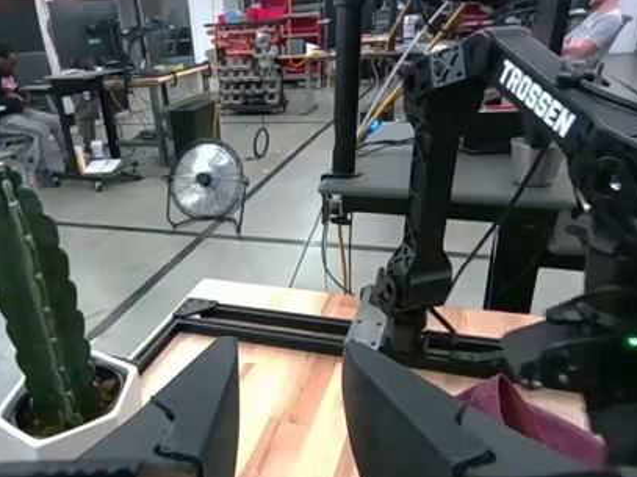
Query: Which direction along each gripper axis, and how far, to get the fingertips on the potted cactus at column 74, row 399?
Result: Left by 18.1 centimeters, then down by 22.5 centimeters, then forward by 31.8 centimeters
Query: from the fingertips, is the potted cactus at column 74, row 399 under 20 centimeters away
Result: Nope
